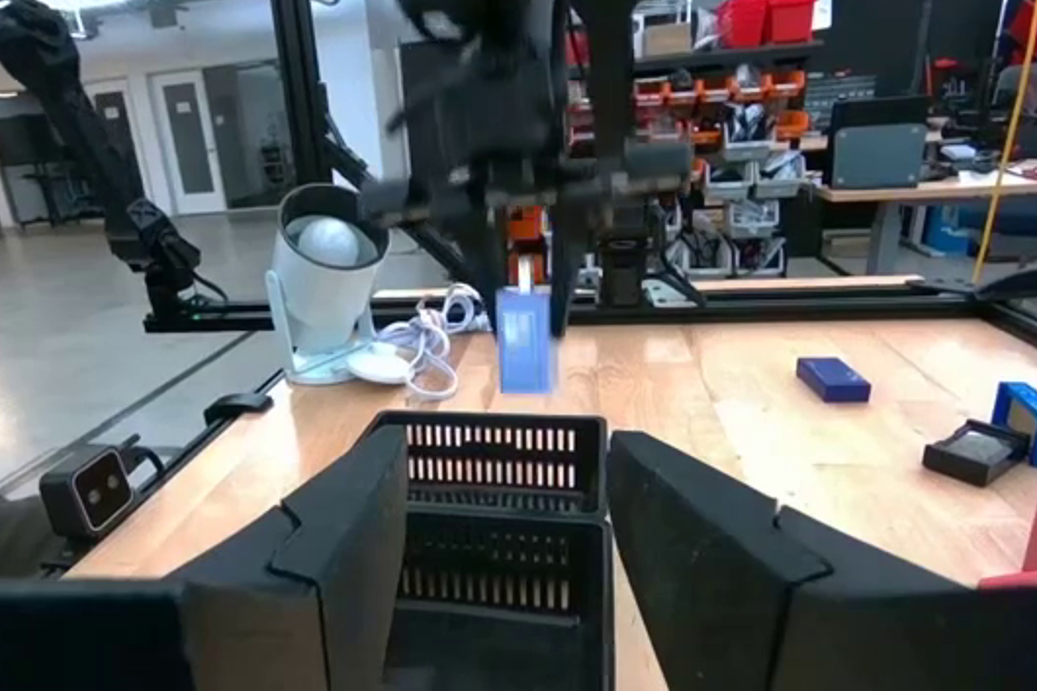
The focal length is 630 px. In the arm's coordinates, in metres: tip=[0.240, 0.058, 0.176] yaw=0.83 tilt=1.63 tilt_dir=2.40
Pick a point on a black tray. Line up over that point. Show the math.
Black tray: pixel (503, 619)
Spot straight below the gripper: below the picture
Gap right in the picture: about 0.002 m
Gap up in the picture: about 0.166 m
Picture right, in the arm's axes = (cos(yaw), sin(yaw)) = (cos(0.83), sin(0.83)) = (0.675, 0.738)
Picture up, in the arm's axes = (-sin(yaw), cos(yaw)) = (-0.738, 0.675)
Move = gap right * picture right + gap up * picture up = 0.002 * (0.675, 0.738) + 0.166 * (-0.738, 0.675) = (-0.121, 0.114) m
Target = tip + move = (0.240, 0.058) + (-0.121, 0.114) = (0.119, 0.172) m
Distance to move = sqrt((-0.121)^2 + 0.114^2) = 0.166 m
Lined up already (within 0.02 m)? 0.166 >= 0.02, so no
